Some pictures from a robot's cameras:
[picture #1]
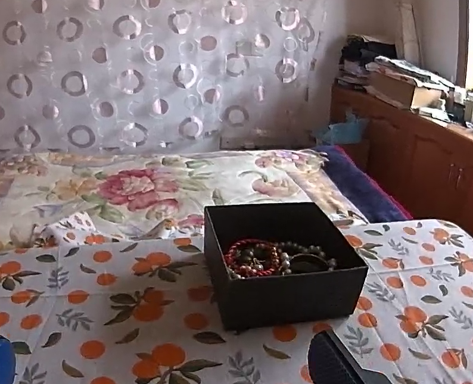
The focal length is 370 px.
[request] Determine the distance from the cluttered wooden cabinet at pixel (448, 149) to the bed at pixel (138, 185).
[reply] roughly 1.34 meters
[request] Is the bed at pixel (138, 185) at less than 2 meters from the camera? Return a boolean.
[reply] true
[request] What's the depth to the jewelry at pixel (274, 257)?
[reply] roughly 0.35 meters
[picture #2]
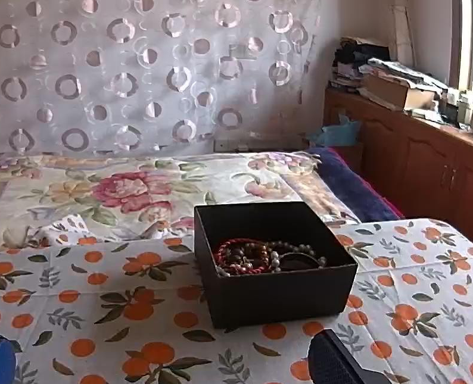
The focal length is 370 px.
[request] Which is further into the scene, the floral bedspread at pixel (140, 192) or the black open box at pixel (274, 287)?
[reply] the floral bedspread
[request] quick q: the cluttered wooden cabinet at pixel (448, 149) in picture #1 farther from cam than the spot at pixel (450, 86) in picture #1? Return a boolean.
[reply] false
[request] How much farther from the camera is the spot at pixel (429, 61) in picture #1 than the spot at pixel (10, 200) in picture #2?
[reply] 0.94 meters
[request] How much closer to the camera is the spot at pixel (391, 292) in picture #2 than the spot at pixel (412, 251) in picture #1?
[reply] 0.08 meters
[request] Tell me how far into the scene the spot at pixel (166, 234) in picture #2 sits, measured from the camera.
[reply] roughly 0.91 meters
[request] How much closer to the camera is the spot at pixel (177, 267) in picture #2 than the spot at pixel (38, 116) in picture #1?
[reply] 1.51 meters
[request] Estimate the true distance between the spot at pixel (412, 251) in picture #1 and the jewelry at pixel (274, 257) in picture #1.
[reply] roughly 0.22 meters
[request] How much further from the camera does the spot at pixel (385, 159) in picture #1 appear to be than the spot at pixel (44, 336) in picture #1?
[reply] roughly 1.65 meters
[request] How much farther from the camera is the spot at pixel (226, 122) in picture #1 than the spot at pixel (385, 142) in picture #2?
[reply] 0.39 meters
